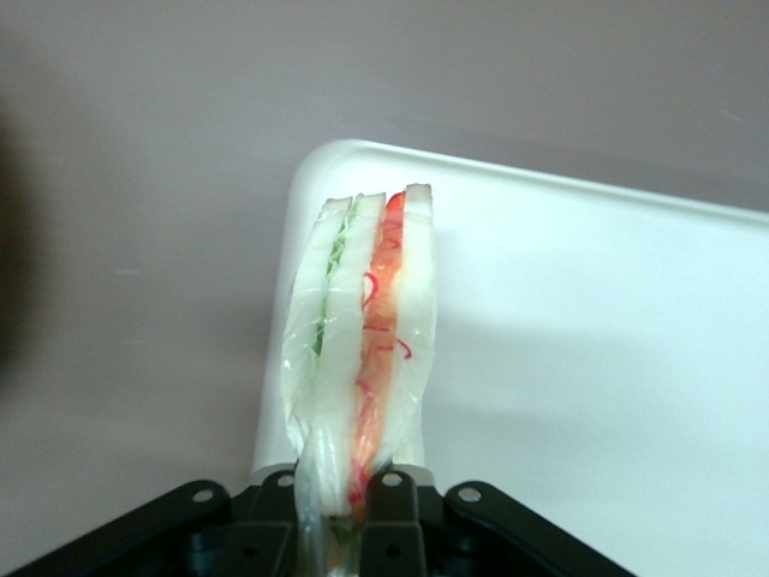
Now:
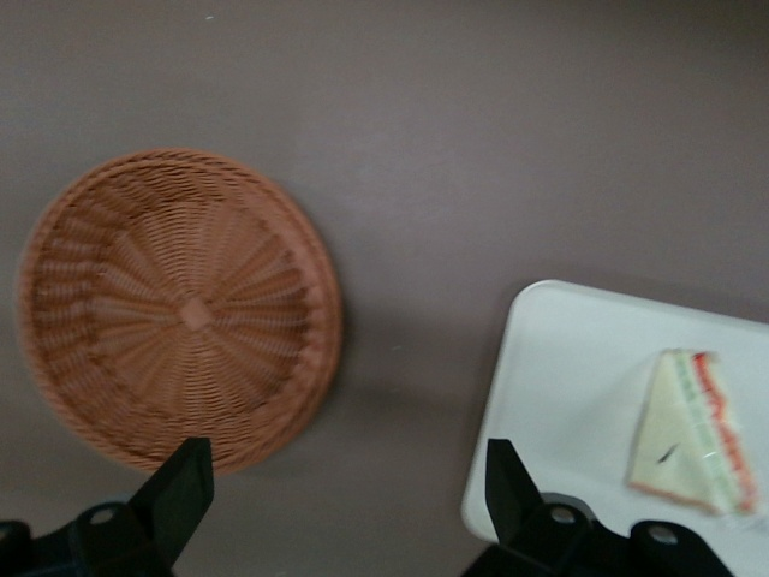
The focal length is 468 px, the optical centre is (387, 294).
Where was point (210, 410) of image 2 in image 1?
out of view
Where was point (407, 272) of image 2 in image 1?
[124, 148]
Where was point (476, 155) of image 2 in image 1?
out of view
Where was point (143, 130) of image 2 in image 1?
out of view
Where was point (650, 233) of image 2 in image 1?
[511, 67]
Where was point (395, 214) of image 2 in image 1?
[94, 50]
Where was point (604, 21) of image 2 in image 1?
out of view
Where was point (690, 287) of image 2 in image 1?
[579, 153]
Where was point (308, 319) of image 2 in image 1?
out of view
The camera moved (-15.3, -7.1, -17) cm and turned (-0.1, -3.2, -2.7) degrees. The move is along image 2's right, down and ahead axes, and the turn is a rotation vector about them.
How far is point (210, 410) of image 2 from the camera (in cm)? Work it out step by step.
In image 1: out of view, so can't triangulate
Depth ≈ 45.8 cm
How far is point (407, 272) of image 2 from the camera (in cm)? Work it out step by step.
In image 1: (124, 148)
Lens distortion: small
Without the rotation = (124, 148) rotated by (0.1, 3.2, 2.7) degrees = (164, 140)
Parallax in x = 164 − 407 = -243 px
Pixels from centre = 164 − 387 = -223 px
Depth = (focal length × move right − pixels from centre × move ahead) ÷ parallax = (468 × (-15.3) − (-223) × (-17)) ÷ (-243) = (-7160.4 − 3791) ÷ (-243) = -10951.4 ÷ (-243) = 45.1 cm
